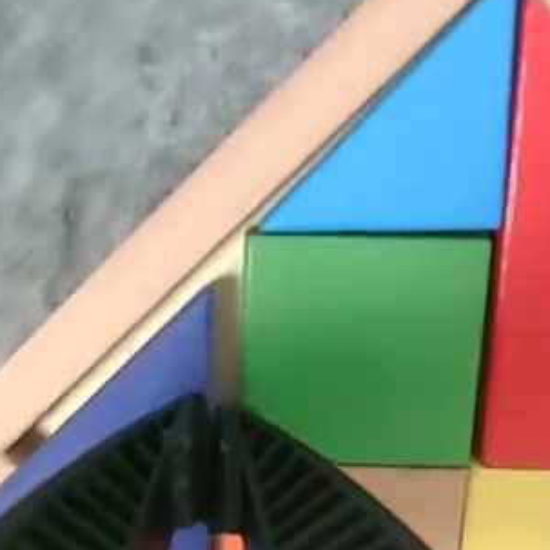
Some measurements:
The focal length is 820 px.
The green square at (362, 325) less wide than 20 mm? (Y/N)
N.

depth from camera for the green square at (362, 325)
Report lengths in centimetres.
Roughly 12.0 cm.

